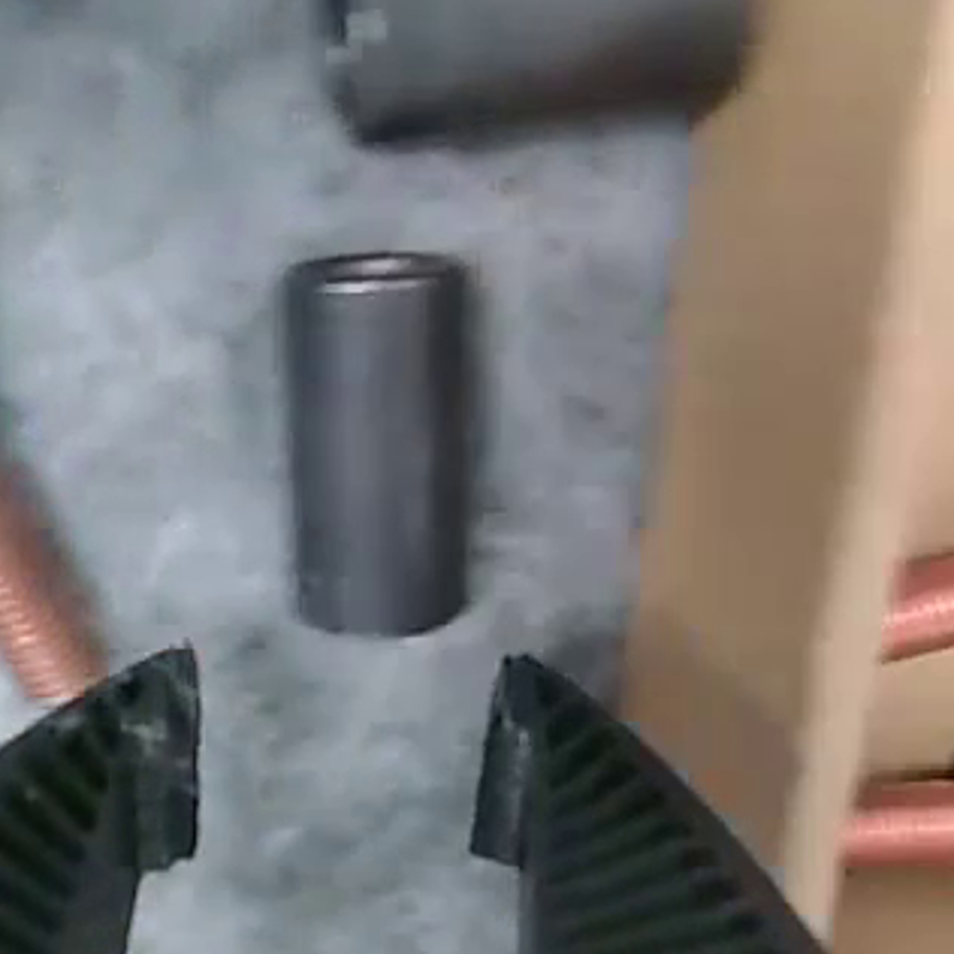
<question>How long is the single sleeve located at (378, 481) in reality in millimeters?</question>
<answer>38 mm</answer>
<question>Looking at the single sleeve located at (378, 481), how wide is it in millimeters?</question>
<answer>19 mm</answer>
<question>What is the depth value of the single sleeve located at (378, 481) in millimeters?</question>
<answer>134 mm</answer>
